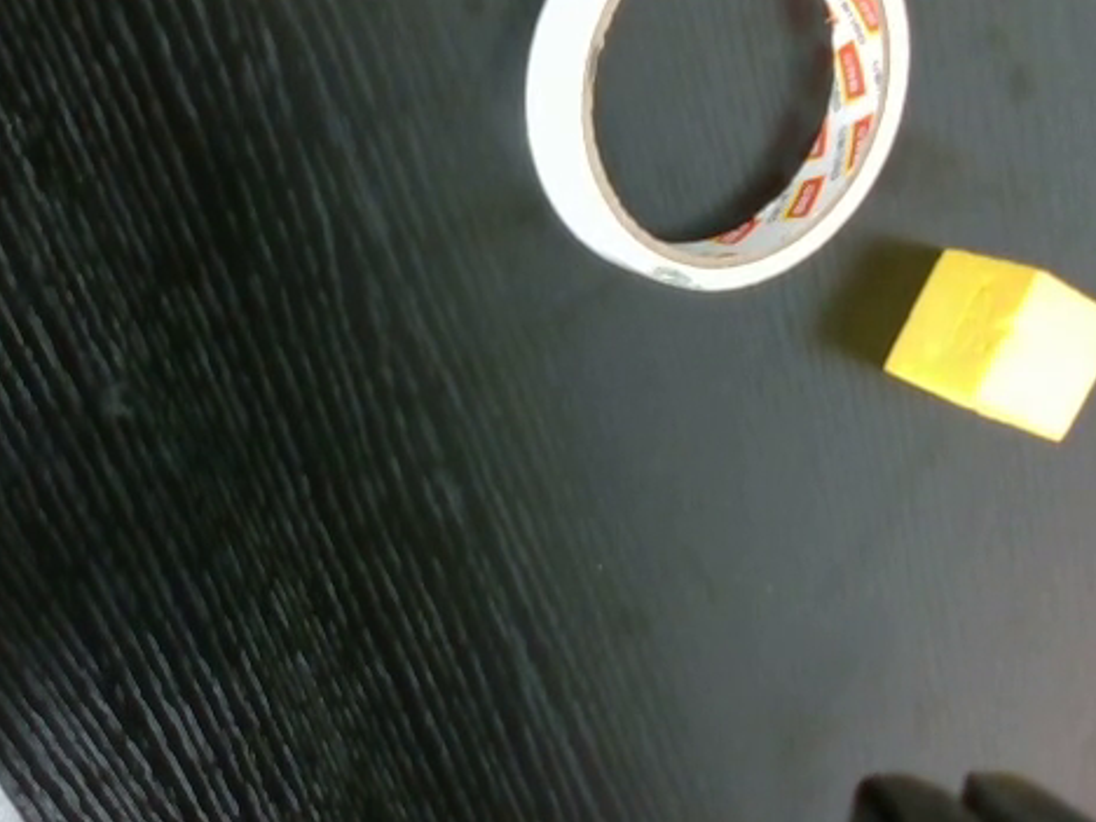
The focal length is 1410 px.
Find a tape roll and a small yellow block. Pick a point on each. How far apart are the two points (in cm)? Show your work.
Tape roll: pixel (715, 258), depth: about 36.9 cm
Small yellow block: pixel (1003, 340), depth: about 38.9 cm
Gap across the image: about 8.5 cm
Depth gap = 38.9 - 36.9 = 2.0 cm
Distance = sqrt(gap across the image^2 + depth gap^2) = sqrt(8.5^2 + 2.0^2) = 8.7 cm
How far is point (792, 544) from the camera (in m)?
0.428
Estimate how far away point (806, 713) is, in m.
0.453
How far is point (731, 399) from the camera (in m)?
0.403
